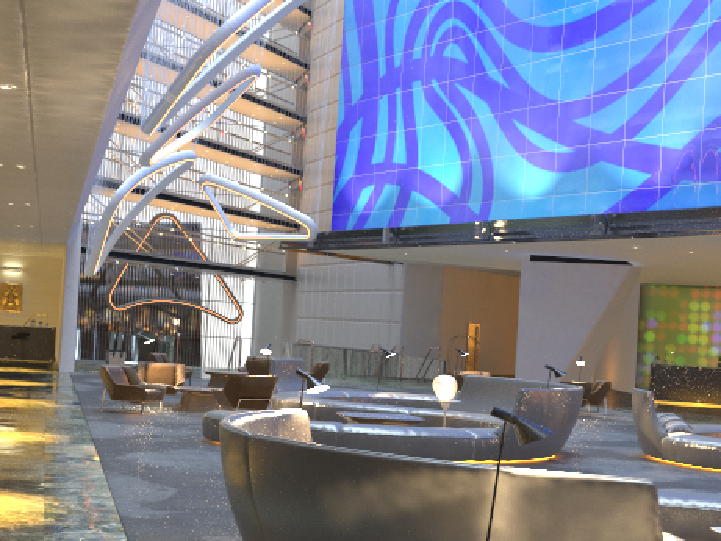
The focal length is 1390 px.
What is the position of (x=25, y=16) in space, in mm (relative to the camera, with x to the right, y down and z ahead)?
(-2079, -1576, 8695)

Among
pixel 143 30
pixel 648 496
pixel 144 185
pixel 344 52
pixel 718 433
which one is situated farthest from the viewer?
pixel 144 185

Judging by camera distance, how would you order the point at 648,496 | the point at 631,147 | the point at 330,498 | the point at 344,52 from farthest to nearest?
the point at 344,52 → the point at 631,147 → the point at 330,498 → the point at 648,496

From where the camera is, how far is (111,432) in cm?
1905

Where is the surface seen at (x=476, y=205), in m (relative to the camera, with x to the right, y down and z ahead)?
(3.41, -1.90, 40.88)

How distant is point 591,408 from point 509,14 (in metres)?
12.7

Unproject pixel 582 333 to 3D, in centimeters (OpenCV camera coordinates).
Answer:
(651, 186, 4050)

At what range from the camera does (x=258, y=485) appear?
7.98m

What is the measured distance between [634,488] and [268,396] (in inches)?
647

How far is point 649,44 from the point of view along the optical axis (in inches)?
1369

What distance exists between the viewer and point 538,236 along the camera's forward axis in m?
35.5

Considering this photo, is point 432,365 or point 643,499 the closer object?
point 643,499

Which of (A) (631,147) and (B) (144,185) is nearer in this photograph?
(A) (631,147)

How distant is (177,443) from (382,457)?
11.1 m

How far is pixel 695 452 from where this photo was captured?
1857 cm

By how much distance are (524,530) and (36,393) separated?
2155 centimetres

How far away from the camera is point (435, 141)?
4310cm

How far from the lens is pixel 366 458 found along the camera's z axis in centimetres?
724

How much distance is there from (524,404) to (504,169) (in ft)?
74.2

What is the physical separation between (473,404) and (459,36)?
22.6 metres

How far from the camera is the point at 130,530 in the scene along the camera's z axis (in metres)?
10.5

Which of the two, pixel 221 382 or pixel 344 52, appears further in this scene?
pixel 344 52

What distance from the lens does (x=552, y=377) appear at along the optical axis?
40519 millimetres
